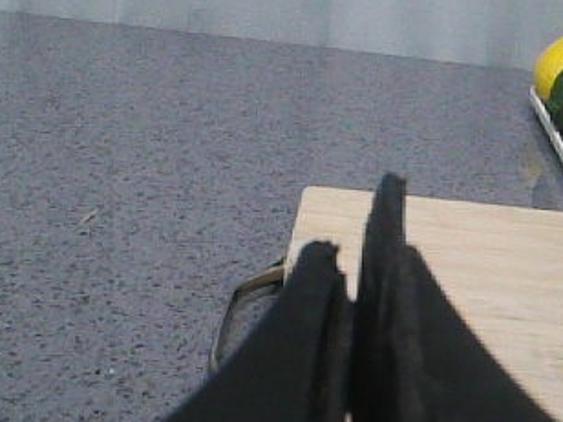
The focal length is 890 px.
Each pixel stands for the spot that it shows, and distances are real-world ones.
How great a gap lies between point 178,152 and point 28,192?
94 millimetres

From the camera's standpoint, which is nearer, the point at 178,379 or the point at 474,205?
the point at 178,379

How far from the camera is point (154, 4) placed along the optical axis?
77.1 centimetres

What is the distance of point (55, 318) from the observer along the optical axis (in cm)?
33.5

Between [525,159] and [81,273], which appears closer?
[81,273]

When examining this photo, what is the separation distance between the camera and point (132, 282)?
0.365 m

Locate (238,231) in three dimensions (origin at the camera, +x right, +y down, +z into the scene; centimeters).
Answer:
(-1.9, 0.9, 41.5)

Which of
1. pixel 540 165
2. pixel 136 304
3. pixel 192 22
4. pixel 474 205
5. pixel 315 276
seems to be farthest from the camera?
pixel 192 22

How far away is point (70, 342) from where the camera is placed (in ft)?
1.057

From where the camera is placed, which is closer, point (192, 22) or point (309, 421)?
point (309, 421)

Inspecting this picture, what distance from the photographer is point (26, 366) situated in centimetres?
30.8

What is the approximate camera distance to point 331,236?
37.7 centimetres

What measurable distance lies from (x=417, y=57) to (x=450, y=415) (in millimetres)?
725

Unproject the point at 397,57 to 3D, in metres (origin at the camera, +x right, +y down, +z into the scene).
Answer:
(0.102, -0.135, 0.778)

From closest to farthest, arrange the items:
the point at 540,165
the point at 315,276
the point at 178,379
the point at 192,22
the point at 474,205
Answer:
1. the point at 315,276
2. the point at 178,379
3. the point at 474,205
4. the point at 540,165
5. the point at 192,22

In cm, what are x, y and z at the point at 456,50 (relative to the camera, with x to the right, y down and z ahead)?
(15.4, -14.2, 77.6)

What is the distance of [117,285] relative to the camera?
36.1 cm

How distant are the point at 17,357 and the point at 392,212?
215 millimetres

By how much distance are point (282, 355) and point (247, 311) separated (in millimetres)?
256

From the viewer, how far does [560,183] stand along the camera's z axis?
50.5 cm

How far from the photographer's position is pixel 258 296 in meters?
0.357

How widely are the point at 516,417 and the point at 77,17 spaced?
29.71 inches

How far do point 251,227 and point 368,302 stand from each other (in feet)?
0.985
